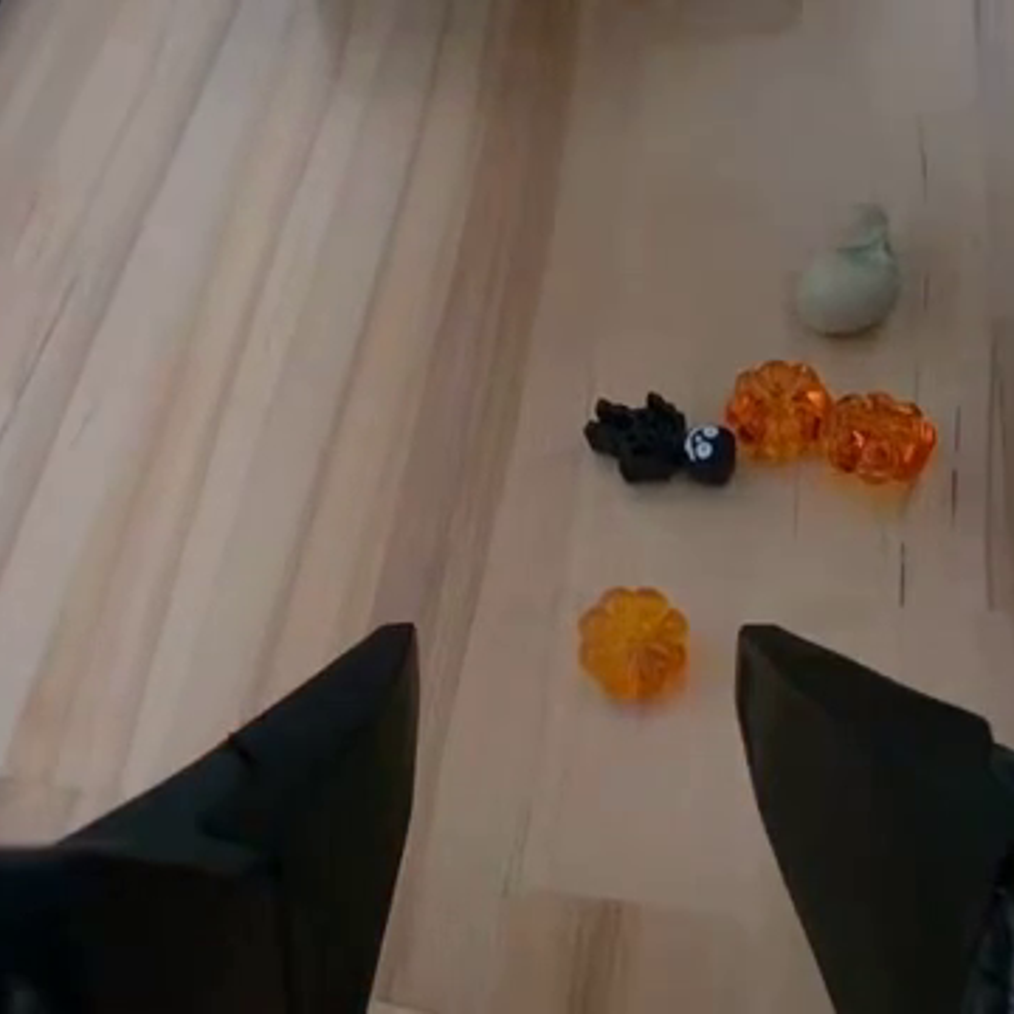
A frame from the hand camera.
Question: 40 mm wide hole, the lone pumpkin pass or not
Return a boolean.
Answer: true

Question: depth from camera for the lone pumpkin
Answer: 186 mm

